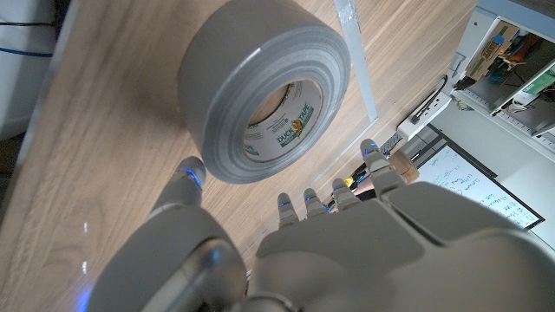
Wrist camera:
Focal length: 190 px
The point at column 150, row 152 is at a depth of 15.8 cm.
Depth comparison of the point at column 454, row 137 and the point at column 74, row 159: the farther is the point at column 454, row 137.
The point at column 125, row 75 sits 11.3 cm from the camera.
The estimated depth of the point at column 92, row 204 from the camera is 16.2 cm.
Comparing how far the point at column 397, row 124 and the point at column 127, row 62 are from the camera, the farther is the point at column 397, row 124.
